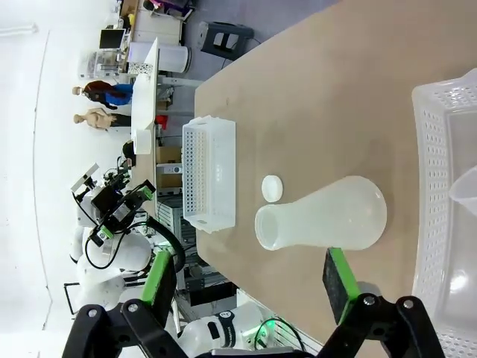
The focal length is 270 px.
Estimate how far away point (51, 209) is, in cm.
328.2
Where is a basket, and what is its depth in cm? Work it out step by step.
Pixel: (214, 162)
Edges: (209, 115), (209, 233)
Size in pixels = 233 − 115 = 118 px
Real size ≈ 28.1 cm
Depth = focal length × real size / size in pixels = 270 × 28.1 / 118 = 64.3 cm
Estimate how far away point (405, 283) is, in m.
0.29
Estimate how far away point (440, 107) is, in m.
0.22
